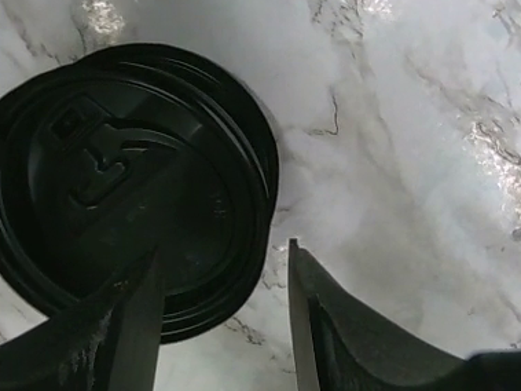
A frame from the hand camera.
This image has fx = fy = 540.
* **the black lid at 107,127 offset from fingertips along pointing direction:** 3.4 centimetres.
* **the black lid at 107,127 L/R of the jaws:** Left.
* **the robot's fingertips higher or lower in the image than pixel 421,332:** Higher.
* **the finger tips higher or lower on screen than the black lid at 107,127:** Lower.
